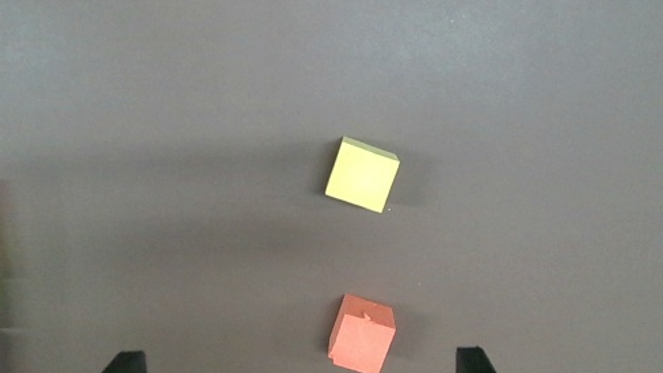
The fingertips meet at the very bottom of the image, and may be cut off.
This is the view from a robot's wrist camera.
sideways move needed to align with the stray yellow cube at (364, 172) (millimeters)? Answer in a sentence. The left/right displacement of the stray yellow cube at (364, 172) relative to the tool tip is 41 mm right.
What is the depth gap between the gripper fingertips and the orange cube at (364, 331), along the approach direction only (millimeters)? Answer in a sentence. Counting only the direction the gripper points, the orange cube at (364, 331) is ahead of the jaw tips by 391 mm.
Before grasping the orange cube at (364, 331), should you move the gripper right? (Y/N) Y
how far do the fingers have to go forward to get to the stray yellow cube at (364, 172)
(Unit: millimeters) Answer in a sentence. Only counting the approach direction, the stray yellow cube at (364, 172) is forward of the fingertip plane by 384 mm.
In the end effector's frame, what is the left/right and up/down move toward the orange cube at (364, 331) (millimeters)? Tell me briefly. The gripper should go 43 mm right and 169 mm down.
